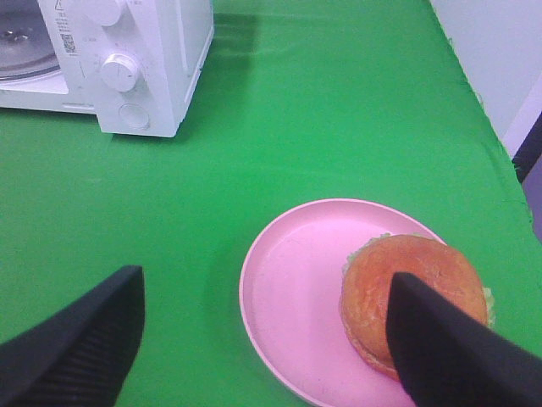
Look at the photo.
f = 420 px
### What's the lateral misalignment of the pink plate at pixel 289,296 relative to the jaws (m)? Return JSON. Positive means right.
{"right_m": 0.021}

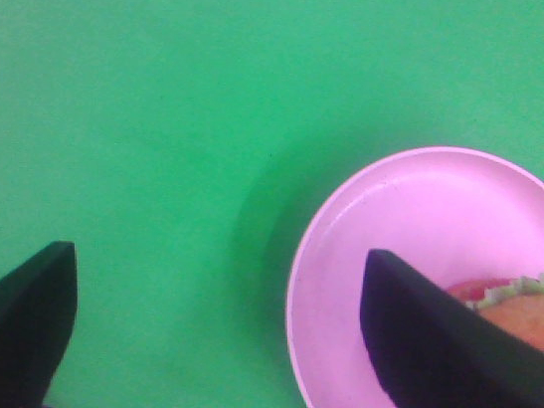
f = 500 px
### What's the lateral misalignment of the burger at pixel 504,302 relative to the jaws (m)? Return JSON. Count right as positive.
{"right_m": 0.147}

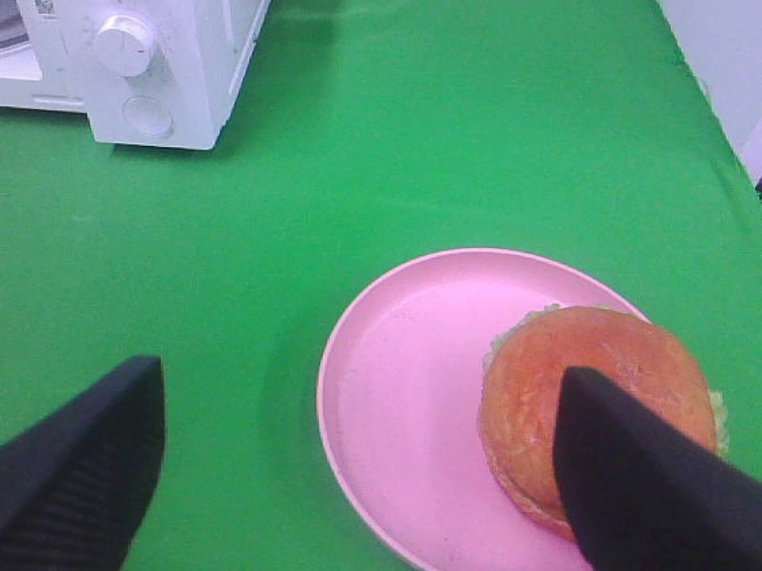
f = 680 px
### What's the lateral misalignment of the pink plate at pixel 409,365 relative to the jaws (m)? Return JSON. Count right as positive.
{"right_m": 0.030}

